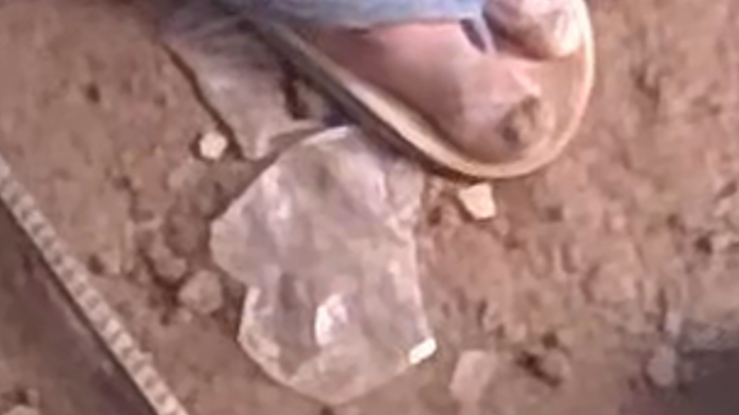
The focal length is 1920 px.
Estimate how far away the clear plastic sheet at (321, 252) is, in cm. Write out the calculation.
Endpoints: (332, 126), (332, 412)
True size ≈ 10.0 cm
Size in pixels = 412 − 126 = 286 px
Depth = focal length × true size ÷ size in pixels = 1920 × 10.0 ÷ 286 = 67.1 cm
